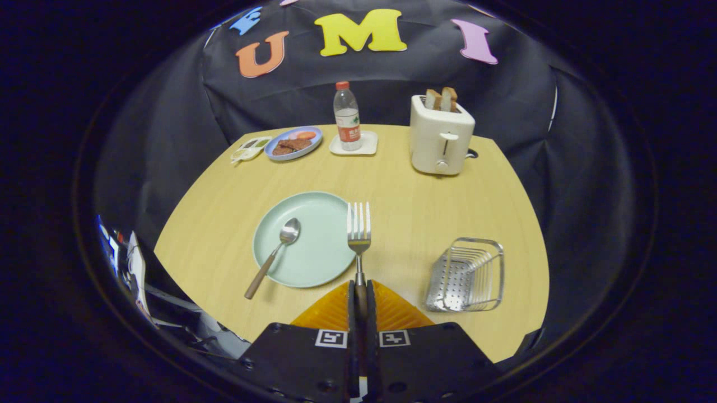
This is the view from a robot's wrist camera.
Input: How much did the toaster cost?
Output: Can't tell from the photo.
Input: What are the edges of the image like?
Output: The edges are dark and curved, as with a fisheye lens.
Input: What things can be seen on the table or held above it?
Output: There is a toaster with bread, a bottle on a white dish, a plate of food, a small divided dish, a green plate, a spoon, a fork and a metal basket.
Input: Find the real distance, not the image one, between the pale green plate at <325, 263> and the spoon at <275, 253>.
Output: 0.089 meters.
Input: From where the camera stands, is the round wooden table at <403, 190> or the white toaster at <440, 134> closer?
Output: The white toaster.
